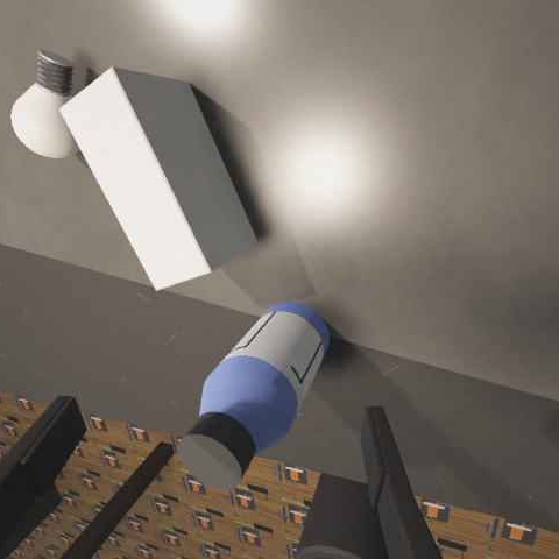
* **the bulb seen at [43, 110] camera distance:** 0.206 m
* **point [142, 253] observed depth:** 0.185 m
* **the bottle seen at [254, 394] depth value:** 0.156 m
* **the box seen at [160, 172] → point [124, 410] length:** 0.271 m
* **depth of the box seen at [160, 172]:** 0.163 m
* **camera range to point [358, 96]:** 0.171 m
